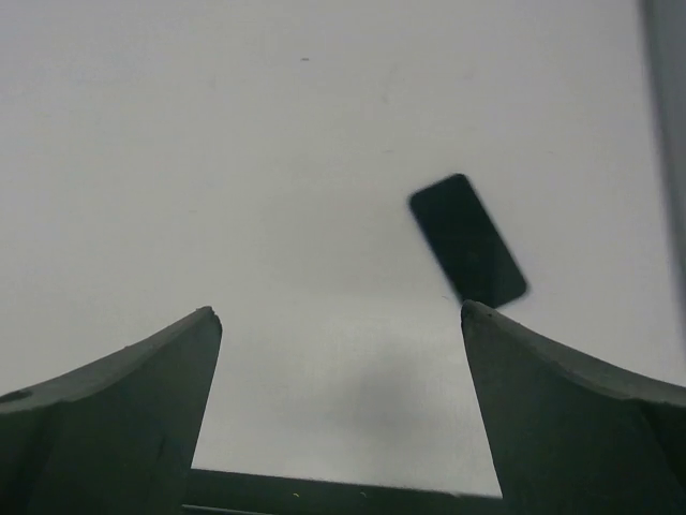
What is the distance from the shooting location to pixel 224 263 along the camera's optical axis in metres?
0.454

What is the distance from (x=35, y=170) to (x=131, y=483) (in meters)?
0.557

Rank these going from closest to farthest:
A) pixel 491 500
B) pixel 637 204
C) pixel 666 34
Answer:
pixel 491 500
pixel 637 204
pixel 666 34

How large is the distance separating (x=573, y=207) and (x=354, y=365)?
28.2cm

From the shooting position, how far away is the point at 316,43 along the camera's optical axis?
1.708 ft

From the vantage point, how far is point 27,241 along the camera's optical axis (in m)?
0.482

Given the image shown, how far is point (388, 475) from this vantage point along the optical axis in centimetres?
38.9

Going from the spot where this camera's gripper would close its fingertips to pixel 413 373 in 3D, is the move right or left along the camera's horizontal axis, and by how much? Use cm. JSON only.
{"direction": "right", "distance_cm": 6.9}

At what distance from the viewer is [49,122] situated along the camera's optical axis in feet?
1.714

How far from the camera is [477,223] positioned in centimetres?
43.8

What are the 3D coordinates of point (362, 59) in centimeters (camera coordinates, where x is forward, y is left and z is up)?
(50.8, -2.3, 24.8)

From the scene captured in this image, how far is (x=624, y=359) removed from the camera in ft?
1.299

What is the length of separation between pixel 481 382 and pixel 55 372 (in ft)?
1.560

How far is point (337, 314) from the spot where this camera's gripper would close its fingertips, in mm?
282

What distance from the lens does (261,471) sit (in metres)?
0.399

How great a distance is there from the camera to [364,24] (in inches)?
20.60

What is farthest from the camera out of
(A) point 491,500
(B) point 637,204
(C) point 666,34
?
(C) point 666,34

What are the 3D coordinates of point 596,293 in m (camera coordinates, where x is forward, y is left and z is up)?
(0.413, -0.251, -0.030)

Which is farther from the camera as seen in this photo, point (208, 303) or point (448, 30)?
point (448, 30)

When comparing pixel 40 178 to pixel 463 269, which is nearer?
pixel 463 269

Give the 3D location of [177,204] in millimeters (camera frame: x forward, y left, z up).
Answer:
(477, 191, 67)

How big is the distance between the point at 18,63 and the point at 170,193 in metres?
0.308

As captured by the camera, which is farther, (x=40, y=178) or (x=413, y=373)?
(x=40, y=178)

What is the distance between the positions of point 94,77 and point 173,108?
0.125m

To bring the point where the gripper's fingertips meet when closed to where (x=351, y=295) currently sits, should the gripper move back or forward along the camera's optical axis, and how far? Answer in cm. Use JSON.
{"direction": "forward", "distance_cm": 28.4}

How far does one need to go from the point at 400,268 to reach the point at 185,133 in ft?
0.997

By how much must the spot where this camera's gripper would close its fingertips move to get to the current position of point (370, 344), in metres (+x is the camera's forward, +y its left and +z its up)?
(0.270, -0.027, -0.064)
